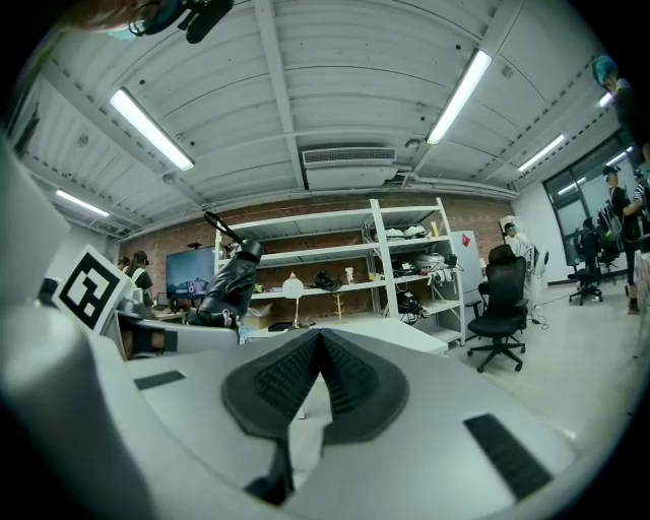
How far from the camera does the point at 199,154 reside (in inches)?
56.46

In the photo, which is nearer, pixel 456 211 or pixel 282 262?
pixel 282 262

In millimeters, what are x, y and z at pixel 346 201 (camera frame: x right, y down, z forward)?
(367, -889, 2412)

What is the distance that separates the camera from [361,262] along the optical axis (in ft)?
7.230

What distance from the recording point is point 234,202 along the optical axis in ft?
7.434

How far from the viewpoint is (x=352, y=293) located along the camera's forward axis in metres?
2.137

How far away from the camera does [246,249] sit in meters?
0.221

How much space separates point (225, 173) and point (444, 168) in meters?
3.800

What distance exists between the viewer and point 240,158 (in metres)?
1.785

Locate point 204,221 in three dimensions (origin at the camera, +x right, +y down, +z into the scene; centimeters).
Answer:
(-218.4, -62.0, 234.8)

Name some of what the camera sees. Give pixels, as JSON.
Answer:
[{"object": "brick wall", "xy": [477, 219]}]

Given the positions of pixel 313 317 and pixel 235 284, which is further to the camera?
pixel 313 317

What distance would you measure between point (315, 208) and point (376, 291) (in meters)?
1.572

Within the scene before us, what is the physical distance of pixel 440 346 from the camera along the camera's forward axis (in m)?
0.456

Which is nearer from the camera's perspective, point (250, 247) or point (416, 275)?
point (250, 247)

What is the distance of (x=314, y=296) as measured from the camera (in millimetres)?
2132

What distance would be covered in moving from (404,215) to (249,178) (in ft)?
7.973

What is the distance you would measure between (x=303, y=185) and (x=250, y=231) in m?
1.128
